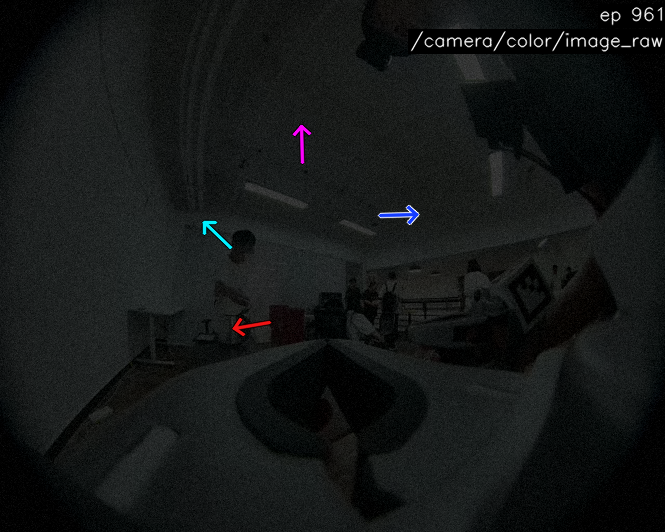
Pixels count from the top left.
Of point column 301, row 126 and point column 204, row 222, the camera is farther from point column 204, row 222.
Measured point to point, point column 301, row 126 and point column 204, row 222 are 2.77 m apart.
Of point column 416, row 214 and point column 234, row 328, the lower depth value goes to point column 234, row 328.
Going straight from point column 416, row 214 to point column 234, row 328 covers 5.51 m.
